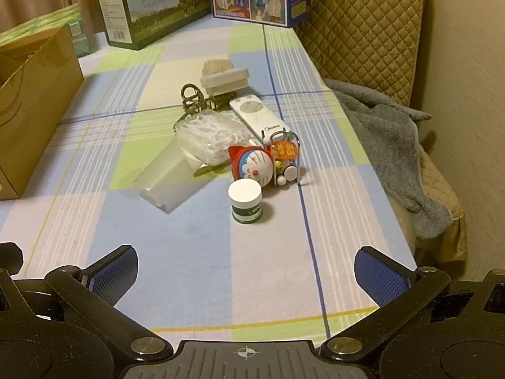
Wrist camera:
Question: Moving sideways at a steady speed, the grey cloth located at x=385, y=126 would exit the picture quickest by heading which way, left or right?
A. right
B. left
Answer: A.

Question: The grey cloth located at x=385, y=126 should sit in the middle of the final image. Trimming is not allowed, only adding canvas: which side, left or right?
A. left
B. right
Answer: B.

